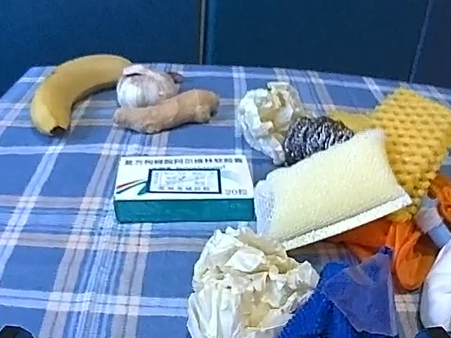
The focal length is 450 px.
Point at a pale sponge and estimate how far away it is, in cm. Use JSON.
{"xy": [339, 188], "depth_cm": 24.5}
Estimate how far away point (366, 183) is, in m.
0.24
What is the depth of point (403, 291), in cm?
24.7
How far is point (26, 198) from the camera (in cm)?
29.5
